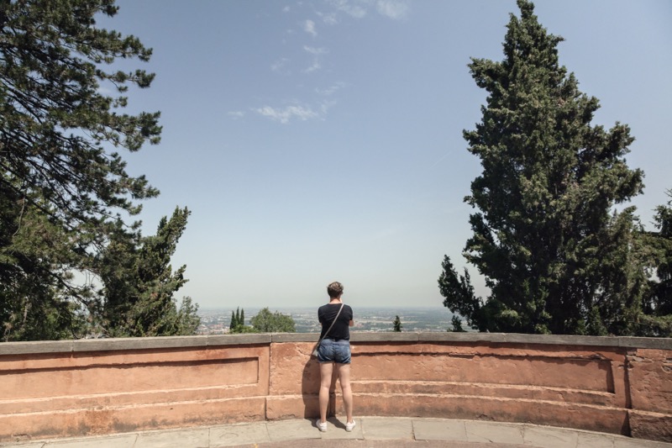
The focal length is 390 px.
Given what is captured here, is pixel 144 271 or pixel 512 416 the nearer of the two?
pixel 512 416

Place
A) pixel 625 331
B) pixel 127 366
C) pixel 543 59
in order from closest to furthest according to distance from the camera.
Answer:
pixel 127 366 < pixel 625 331 < pixel 543 59

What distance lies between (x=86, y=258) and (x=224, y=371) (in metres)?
9.91

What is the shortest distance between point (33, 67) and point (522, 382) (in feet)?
45.9

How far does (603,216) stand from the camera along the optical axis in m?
19.6

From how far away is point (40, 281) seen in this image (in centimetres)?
1257

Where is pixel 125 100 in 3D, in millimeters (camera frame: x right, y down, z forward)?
(-6822, -4003, 12570)

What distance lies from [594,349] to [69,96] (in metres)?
14.2

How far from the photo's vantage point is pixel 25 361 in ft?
15.2

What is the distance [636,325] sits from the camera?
19141 mm

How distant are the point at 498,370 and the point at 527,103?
19.1 m

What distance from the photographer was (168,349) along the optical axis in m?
5.03

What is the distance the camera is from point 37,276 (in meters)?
12.5

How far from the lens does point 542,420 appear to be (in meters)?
5.12

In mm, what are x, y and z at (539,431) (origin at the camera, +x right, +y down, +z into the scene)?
(2590, 2638, 4930)

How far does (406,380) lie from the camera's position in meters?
5.48

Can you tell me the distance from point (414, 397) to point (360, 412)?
77cm

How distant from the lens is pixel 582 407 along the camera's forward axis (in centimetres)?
504

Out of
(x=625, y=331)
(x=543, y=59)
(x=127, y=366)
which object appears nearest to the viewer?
(x=127, y=366)

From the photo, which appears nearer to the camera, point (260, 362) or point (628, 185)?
point (260, 362)

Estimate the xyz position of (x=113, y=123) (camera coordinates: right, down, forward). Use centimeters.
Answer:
(-689, -312, 1202)

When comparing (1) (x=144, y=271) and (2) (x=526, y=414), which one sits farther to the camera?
(1) (x=144, y=271)

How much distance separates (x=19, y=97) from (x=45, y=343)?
32.2ft
